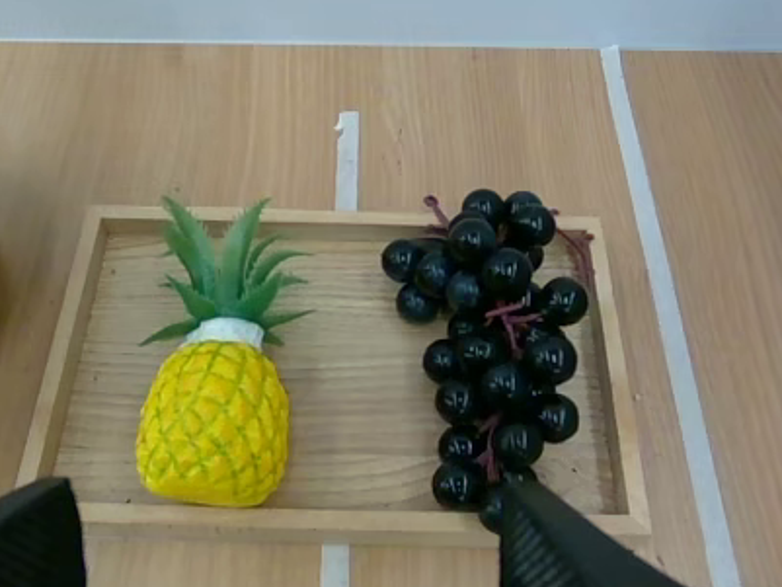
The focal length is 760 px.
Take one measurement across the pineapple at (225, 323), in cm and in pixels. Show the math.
Actual span: about 12.5 cm
Endpoints: (201, 502), (240, 216)
Span in the image = sqrt((240 - 201)^2 + (502 - 216)^2) = 289 px
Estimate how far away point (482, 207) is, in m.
0.35
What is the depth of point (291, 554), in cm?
32.0
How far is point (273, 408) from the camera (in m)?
0.30
